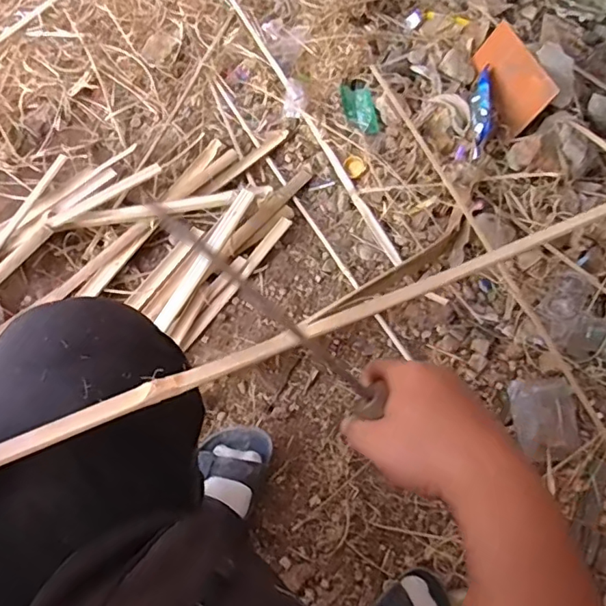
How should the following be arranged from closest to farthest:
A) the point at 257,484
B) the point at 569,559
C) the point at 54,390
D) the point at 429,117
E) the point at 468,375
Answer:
the point at 569,559 → the point at 54,390 → the point at 257,484 → the point at 468,375 → the point at 429,117

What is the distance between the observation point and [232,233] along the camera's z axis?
89.5 centimetres

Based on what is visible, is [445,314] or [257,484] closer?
[257,484]

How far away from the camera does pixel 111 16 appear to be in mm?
1085

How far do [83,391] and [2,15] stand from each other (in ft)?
3.550

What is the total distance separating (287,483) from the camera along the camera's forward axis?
0.763m

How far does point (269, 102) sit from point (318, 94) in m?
0.100

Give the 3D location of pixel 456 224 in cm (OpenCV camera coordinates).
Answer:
(26.7, -13.6, 91.9)

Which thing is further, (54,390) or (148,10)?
(148,10)

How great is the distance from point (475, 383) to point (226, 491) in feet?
1.351

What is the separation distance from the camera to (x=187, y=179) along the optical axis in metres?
0.965

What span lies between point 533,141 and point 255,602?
86.1 centimetres

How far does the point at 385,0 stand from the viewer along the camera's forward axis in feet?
3.790

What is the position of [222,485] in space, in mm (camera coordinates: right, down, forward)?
(-103, 233, 677)

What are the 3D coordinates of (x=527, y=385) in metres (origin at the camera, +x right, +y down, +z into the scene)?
(0.337, 0.124, 0.795)

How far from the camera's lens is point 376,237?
930 mm

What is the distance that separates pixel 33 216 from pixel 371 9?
781 millimetres

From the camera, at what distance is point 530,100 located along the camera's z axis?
947mm

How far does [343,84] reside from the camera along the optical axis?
1017 mm

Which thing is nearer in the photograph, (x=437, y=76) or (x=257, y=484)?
(x=257, y=484)

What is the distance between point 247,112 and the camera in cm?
104.1

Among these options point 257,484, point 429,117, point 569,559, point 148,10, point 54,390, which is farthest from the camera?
point 148,10

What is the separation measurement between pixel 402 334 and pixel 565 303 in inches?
10.25
